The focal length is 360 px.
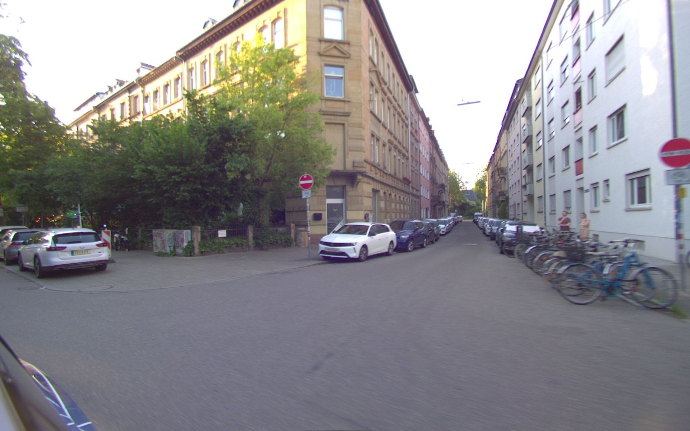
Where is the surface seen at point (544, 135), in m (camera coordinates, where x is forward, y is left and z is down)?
(29.16, -16.66, -6.19)

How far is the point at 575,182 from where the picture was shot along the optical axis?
21.1 m

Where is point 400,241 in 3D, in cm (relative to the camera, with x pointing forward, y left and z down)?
(1727, -291, 128)

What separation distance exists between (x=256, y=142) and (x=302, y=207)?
6485mm

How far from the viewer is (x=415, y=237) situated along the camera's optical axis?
722 inches

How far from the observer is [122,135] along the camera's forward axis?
742 inches

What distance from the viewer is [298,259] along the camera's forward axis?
14199 millimetres

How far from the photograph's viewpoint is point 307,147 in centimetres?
1614

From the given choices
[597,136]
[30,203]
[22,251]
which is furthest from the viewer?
[30,203]

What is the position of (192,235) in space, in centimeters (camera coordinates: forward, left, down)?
(1513, 619, 89)

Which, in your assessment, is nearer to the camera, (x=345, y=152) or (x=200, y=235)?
(x=200, y=235)

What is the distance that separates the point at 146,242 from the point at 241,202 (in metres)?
5.51

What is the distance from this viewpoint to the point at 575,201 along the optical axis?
2132cm

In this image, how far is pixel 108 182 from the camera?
1706 centimetres

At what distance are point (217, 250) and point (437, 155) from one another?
6741 cm

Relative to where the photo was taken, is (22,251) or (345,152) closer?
(22,251)

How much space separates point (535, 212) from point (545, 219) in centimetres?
920

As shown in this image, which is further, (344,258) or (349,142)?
(349,142)

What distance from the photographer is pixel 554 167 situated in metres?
26.1

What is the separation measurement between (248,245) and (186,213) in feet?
10.5

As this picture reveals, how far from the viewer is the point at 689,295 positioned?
236 inches

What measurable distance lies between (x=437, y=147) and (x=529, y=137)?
3591 centimetres

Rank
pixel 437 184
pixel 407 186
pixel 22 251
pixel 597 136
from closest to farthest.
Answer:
pixel 22 251, pixel 597 136, pixel 407 186, pixel 437 184
